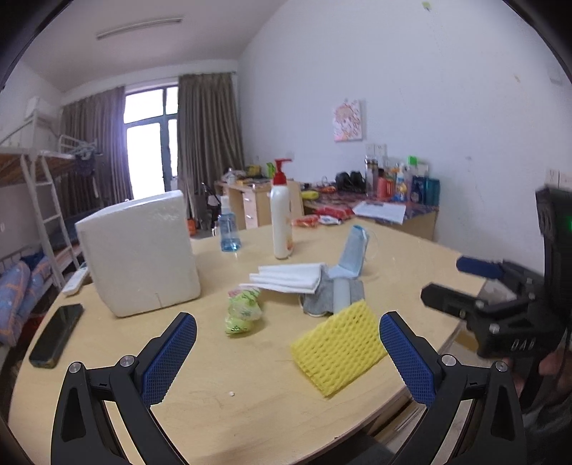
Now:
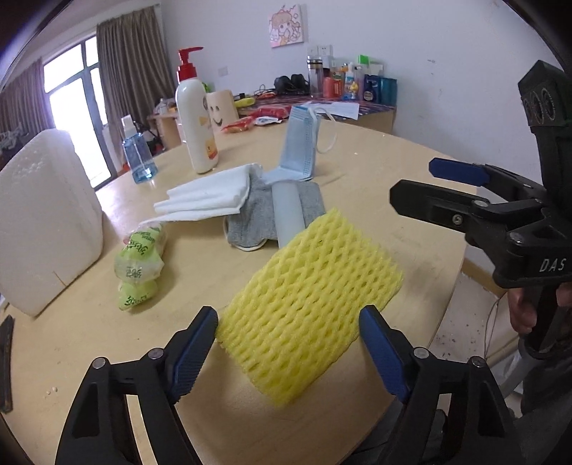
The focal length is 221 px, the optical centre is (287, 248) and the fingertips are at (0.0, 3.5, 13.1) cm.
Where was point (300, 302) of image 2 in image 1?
[341, 344]
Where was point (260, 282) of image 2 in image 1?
[321, 329]
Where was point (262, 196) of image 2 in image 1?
[327, 285]
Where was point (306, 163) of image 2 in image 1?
[356, 267]
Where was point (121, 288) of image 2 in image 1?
[228, 320]
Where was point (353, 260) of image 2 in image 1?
[369, 328]
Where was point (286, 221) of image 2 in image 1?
[340, 302]
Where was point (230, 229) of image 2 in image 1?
[306, 302]
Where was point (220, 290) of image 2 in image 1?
[295, 335]
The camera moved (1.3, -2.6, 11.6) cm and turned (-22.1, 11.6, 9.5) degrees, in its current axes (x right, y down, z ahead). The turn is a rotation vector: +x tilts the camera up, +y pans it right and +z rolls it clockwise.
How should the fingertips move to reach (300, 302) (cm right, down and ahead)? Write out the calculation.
Same point in image 1: (341, 344)
Lens distortion: too large to triangulate
Depth ≈ 11.4 cm
Right of the camera = (x − centre x) × depth ÷ focal length = (300 − 287) × 11.4 ÷ 221 = 0.7 cm
Down from the camera = (y − centre y) × depth ÷ focal length = (302 − 248) × 11.4 ÷ 221 = 2.8 cm
Offset = (right, down, depth) − fingertips = (0.7, 2.8, 11.4) − (0.0, 3.5, 13.1) = (0.7, -0.7, -1.7) cm
Would closing now pinch that exact spot? maybe
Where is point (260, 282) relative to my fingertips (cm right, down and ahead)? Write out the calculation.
Same point in image 1: (321, 329)
Lens distortion: too large to triangulate
Depth ≈ 11.6 cm
Right of the camera = (x − centre x) × depth ÷ focal length = (260 − 287) × 11.6 ÷ 221 = -1.4 cm
Down from the camera = (y − centre y) × depth ÷ focal length = (282 − 248) × 11.6 ÷ 221 = 1.8 cm
Offset = (right, down, depth) − fingertips = (-1.4, 1.8, 11.6) − (0.0, 3.5, 13.1) = (-1.4, -1.7, -1.5) cm
Would closing now pinch that exact spot? no
